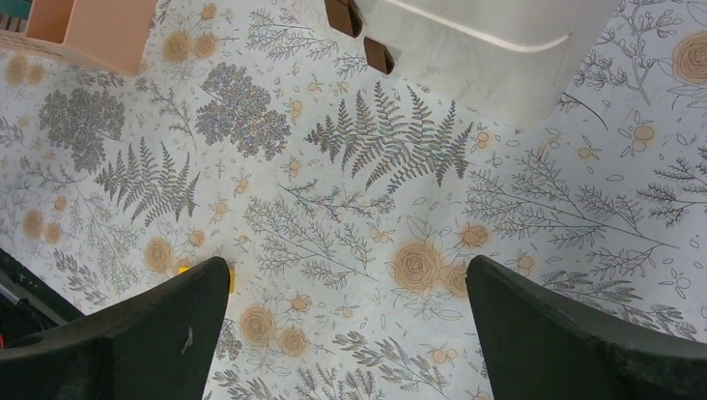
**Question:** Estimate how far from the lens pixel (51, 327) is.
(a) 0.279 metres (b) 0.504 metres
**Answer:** (b) 0.504 metres

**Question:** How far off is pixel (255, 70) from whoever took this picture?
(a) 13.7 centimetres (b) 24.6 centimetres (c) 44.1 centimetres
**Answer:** (c) 44.1 centimetres

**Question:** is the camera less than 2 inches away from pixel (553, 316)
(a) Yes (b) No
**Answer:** (b) No

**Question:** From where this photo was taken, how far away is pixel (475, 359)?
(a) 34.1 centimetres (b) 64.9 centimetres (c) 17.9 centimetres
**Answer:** (a) 34.1 centimetres

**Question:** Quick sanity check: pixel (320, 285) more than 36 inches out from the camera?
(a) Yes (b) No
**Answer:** (b) No

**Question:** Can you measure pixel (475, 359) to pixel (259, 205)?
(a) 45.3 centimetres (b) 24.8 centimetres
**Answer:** (b) 24.8 centimetres

